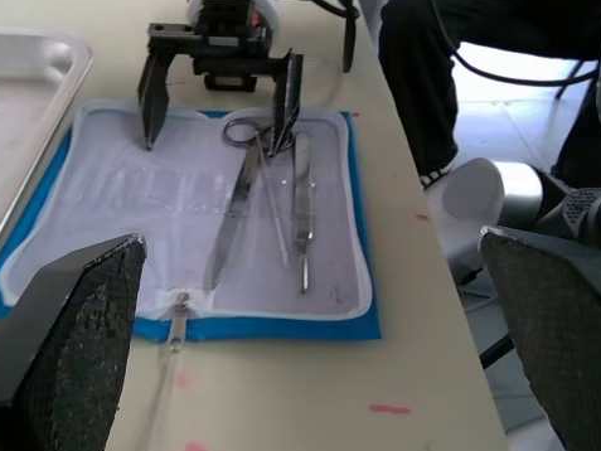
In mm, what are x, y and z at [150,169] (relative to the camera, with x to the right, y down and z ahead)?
(-89, -33, 288)

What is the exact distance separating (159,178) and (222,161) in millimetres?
38

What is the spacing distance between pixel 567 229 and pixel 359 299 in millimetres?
189

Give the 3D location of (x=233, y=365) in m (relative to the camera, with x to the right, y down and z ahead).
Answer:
(-0.030, 0.061, 0.220)

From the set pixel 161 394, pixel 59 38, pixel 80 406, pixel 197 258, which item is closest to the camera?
pixel 80 406

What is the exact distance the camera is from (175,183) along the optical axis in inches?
11.10

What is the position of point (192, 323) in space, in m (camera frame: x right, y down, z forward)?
(-0.050, 0.044, 0.226)

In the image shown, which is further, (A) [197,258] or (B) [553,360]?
(A) [197,258]

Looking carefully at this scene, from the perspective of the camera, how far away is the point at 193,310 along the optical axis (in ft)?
0.752

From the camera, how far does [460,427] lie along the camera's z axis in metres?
0.207

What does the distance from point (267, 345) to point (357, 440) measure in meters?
0.054

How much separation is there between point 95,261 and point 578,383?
7.6 centimetres

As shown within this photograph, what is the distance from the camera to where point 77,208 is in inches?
10.49

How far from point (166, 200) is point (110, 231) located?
1.37 inches

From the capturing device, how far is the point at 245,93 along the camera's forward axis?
1.144 feet

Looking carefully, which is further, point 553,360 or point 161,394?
point 161,394

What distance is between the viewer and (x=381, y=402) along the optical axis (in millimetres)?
212

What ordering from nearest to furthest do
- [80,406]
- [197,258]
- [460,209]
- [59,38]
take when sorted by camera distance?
[80,406], [197,258], [59,38], [460,209]

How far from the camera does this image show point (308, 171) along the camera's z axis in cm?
28.9

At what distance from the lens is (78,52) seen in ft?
1.114

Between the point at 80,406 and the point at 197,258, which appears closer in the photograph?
the point at 80,406

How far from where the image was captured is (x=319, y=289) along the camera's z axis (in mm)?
238

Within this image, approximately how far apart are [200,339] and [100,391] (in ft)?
0.491
